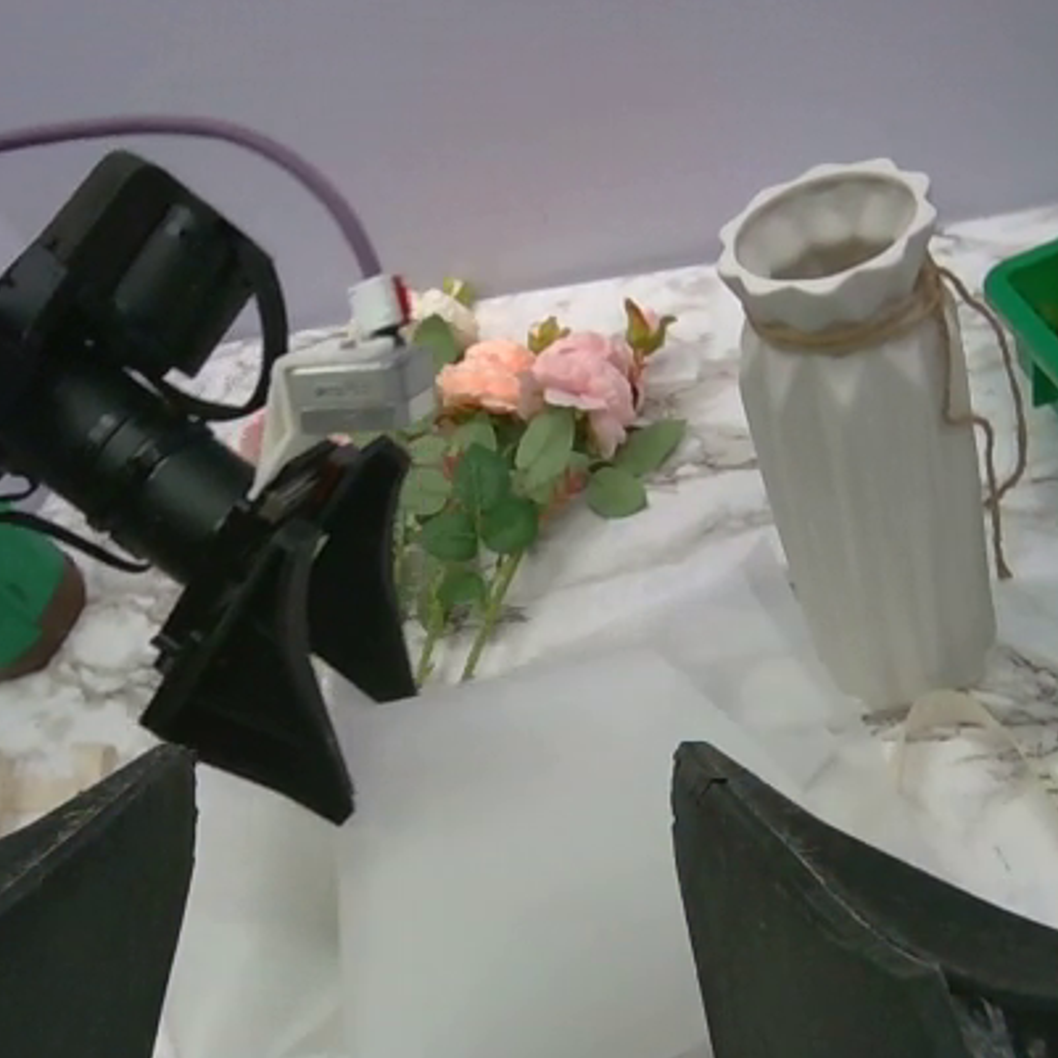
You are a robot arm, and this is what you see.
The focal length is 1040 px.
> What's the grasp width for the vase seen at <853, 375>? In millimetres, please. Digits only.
74
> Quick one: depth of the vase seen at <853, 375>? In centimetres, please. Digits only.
34
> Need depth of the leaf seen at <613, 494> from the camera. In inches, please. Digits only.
25
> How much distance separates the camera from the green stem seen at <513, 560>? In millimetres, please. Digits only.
634
